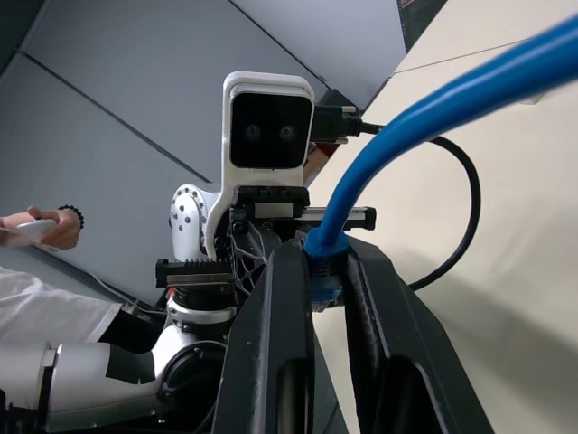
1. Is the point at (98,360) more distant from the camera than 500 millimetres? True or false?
false
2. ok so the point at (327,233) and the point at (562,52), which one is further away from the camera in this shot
the point at (327,233)
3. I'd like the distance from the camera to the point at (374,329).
63 millimetres
